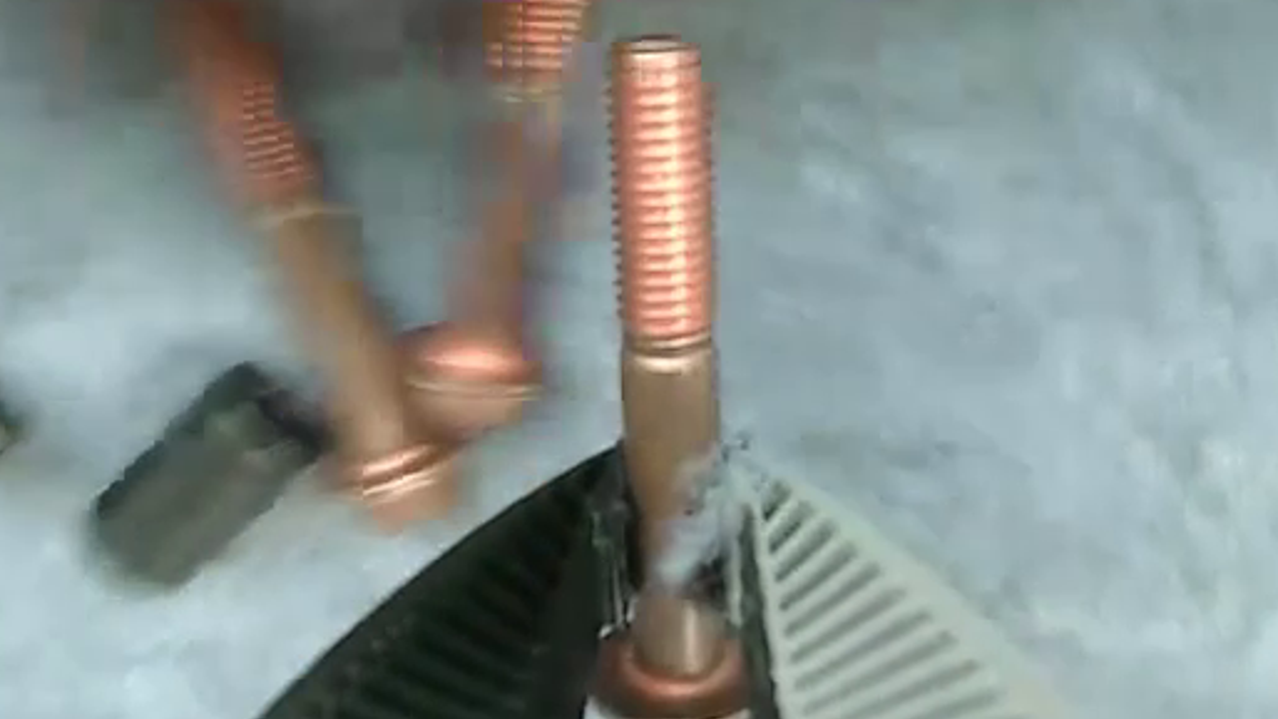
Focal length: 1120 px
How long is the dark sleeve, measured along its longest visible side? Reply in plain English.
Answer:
Along its longest axis, the dark sleeve measures 3.5 cm.
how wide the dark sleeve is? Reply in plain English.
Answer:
To grasp the dark sleeve, the gripper must open about 1.7 cm.
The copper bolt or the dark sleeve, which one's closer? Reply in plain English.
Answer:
The dark sleeve and the copper bolt differ in depth, and the closer of them is the copper bolt.
